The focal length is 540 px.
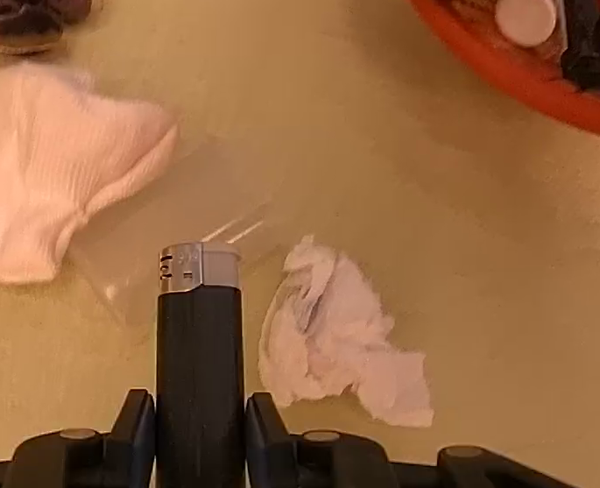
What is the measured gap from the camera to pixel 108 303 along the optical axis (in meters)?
0.204

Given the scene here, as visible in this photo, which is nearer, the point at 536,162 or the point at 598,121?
the point at 598,121

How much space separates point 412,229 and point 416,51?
9.7 cm

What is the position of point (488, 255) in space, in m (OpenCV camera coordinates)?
(0.088, 0.005, 0.249)

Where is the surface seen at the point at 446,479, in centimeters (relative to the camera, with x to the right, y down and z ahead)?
(2.7, 4.1, 9.0)

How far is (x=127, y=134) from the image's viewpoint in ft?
0.606

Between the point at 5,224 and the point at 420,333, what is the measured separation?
17.1 cm

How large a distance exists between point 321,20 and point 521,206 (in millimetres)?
135

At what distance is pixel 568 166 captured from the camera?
10.71 inches

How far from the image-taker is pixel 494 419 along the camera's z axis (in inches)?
8.89

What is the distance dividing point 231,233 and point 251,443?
0.121 m

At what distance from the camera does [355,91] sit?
259 mm

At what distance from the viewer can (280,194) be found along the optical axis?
9.30 inches

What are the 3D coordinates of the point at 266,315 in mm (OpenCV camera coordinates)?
(-13, 28, 219)

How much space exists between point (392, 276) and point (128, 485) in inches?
6.53

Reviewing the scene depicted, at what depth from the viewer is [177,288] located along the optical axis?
0.444 feet

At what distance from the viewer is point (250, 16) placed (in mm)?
259

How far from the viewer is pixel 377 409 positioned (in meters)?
0.206

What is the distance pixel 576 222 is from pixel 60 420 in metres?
0.256

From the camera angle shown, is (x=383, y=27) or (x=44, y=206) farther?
(x=383, y=27)
